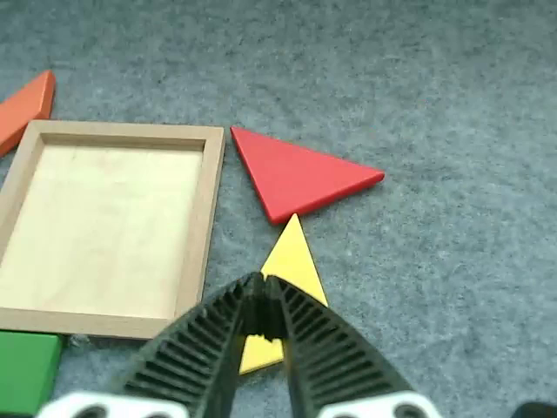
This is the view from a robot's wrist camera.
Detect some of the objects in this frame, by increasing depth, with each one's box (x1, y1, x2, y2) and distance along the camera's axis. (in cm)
1. green block: [0, 331, 62, 415]; 18.2 cm
2. yellow triangle block: [240, 214, 327, 374]; 19.7 cm
3. wooden square tray: [0, 121, 224, 338]; 21.5 cm
4. red triangle block: [231, 127, 385, 224]; 21.5 cm
5. orange block: [0, 71, 55, 157]; 24.4 cm

